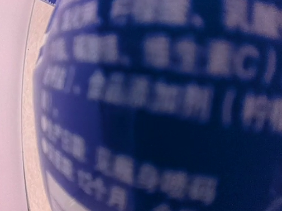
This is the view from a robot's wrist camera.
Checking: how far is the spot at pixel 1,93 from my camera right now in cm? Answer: 58.6
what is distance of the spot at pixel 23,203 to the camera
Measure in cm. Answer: 60.5
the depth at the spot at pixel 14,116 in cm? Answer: 63.4
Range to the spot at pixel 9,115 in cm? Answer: 61.2
